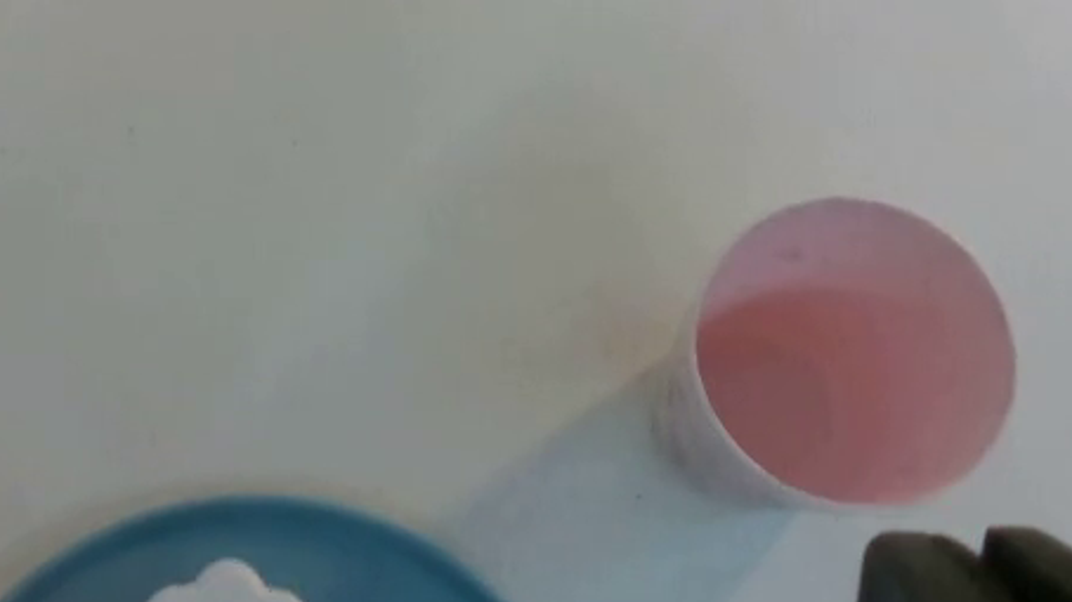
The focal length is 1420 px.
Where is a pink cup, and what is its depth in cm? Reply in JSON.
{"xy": [853, 357], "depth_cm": 41.0}
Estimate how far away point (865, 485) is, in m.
0.376
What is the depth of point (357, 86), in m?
0.455
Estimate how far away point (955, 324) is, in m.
0.360
